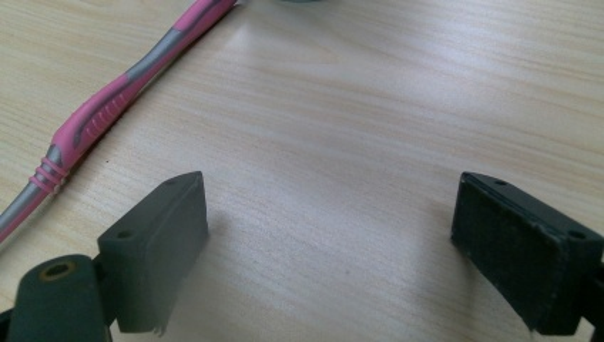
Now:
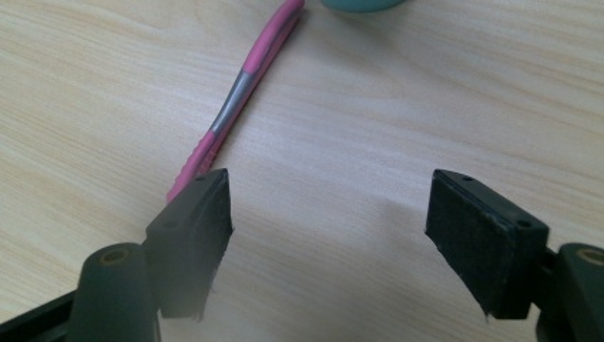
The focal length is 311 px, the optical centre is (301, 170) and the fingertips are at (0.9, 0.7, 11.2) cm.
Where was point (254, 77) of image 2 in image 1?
[186, 35]
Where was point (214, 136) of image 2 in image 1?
[128, 80]
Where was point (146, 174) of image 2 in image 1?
[40, 126]
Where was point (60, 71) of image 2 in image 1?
out of view
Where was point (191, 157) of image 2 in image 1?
[88, 101]
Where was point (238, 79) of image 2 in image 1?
[168, 34]
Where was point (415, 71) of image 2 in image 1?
[347, 44]
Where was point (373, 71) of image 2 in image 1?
[306, 43]
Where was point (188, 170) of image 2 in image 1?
[80, 114]
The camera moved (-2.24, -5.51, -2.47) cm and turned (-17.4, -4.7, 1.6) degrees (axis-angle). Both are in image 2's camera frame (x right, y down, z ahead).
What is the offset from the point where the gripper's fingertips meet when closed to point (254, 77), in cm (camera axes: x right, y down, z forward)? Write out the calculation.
Match in image 1: (186, 35)
Lens distortion: small
Without the rotation = (186, 35) rotated by (17.4, 4.7, -1.6) degrees = (188, -88)
Shift in y = -88 - 77 = -165 px
Pixels from centre = -88 - 170 = -258 px
Depth = (focal length * move down - pixels from centre * move ahead) / shift = (311 * (-5.51) - (-258) * (-2.47)) / (-165) = (-1713.61 - 637.26) / (-165) = -2350.87 / (-165) = 14.2 cm
Right of the camera = (x - centre x) * depth / focal length = (254 - 301) * 14.2 / 311 = -2.1 cm
Down from the camera = (y - centre y) * depth / focal length = (77 - 170) * 14.2 / 311 = -4.2 cm
Offset = (right, down, depth) - fingertips = (-2.1, -4.2, 14.2) - (0.9, 0.7, 11.2) = (-3.0, -4.9, 3.0) cm
Between the fingers? no
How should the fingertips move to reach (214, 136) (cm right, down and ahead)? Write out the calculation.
Match in image 1: (128, 80)
Lens distortion: small
Without the rotation = (128, 80) rotated by (17.4, 4.7, -1.6) degrees = (134, -23)
Shift in y = -23 - 136 = -159 px
Pixels from centre = -23 - 170 = -193 px
Depth = (focal length * move down - pixels from centre * move ahead) / shift = (311 * (-5.51) - (-193) * (-2.47)) / (-159) = (-1713.61 - 476.71) / (-159) = -2190.32 / (-159) = 13.8 cm
Right of the camera = (x - centre x) * depth / focal length = (214 - 301) * 13.8 / 311 = -3.9 cm
Down from the camera = (y - centre y) * depth / focal length = (136 - 170) * 13.8 / 311 = -1.5 cm
Offset = (right, down, depth) - fingertips = (-3.9, -1.5, 13.8) - (0.9, 0.7, 11.2) = (-4.8, -2.2, 2.6) cm
Between the fingers? no
